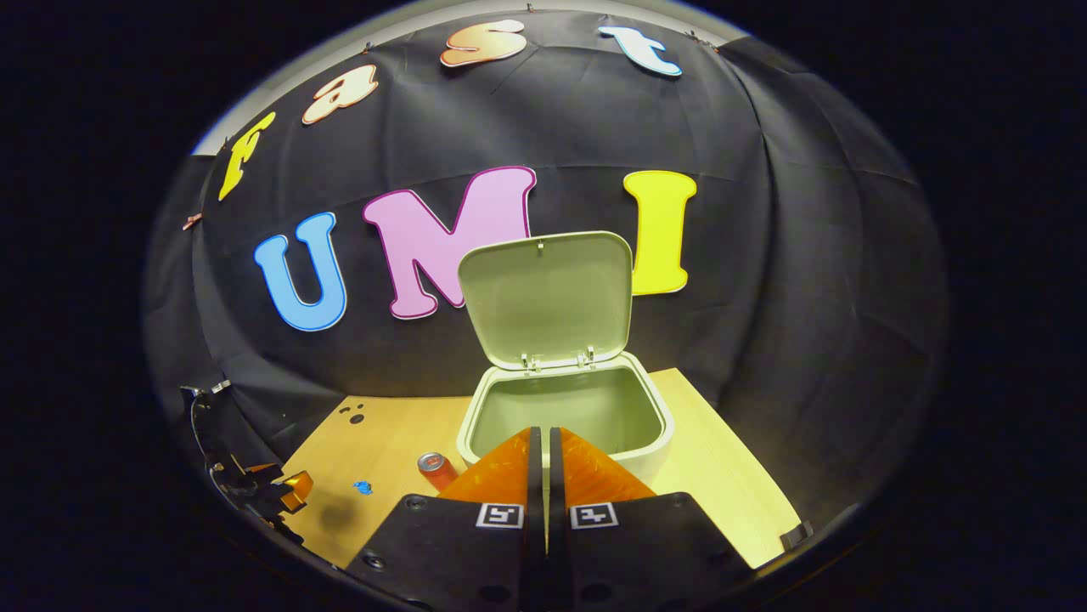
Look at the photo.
true width of the lid seen at (545, 283) - 8.0 inches.
closest to lens, the red pop can or the lid seen at (545, 283) - The lid.
